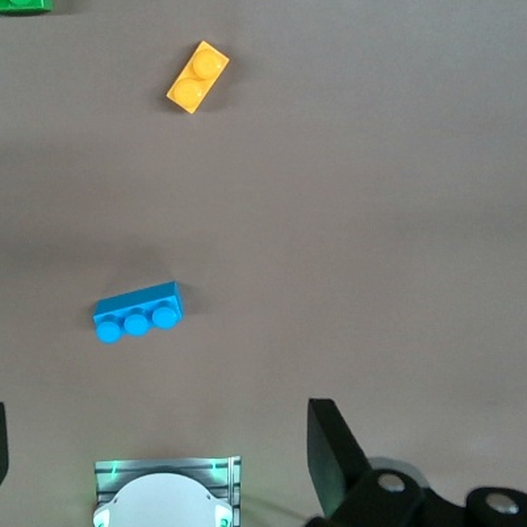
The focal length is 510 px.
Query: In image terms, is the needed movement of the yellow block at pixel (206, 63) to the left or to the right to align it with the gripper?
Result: left
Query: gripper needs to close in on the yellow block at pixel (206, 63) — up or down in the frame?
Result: up
